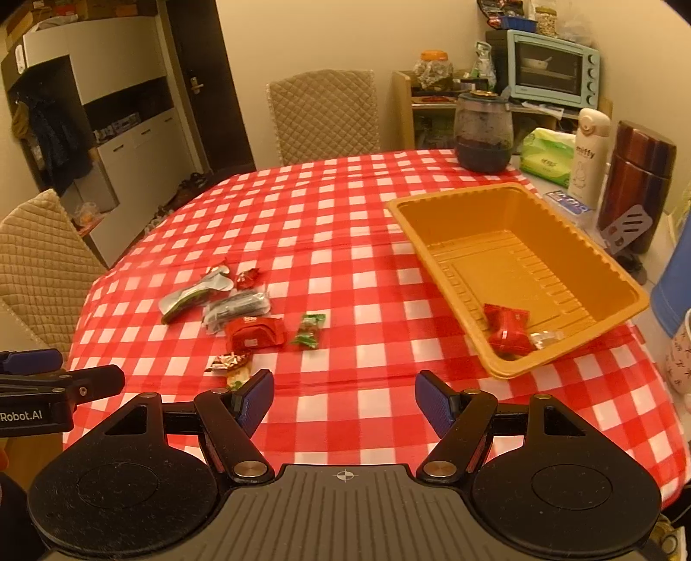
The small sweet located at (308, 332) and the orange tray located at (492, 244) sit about 27.4 cm from each other.
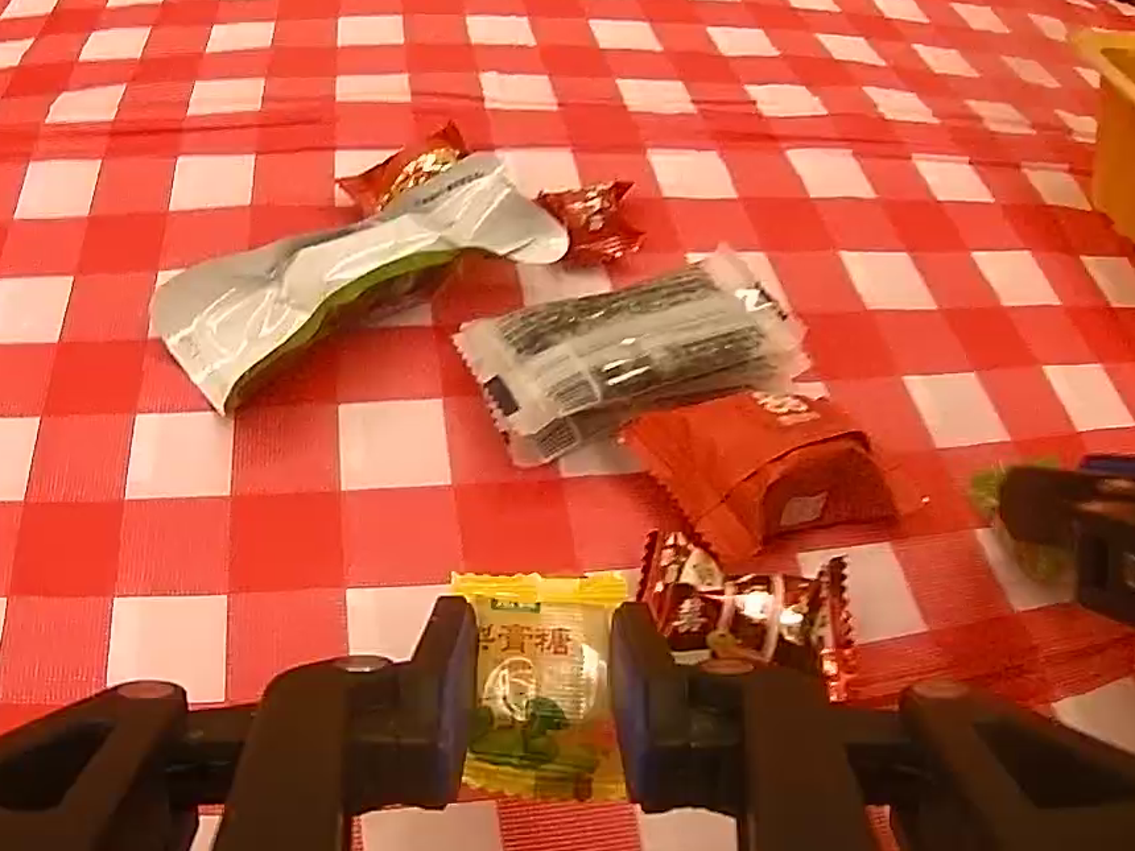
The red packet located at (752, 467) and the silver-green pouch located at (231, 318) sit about 13.7 cm from each other.
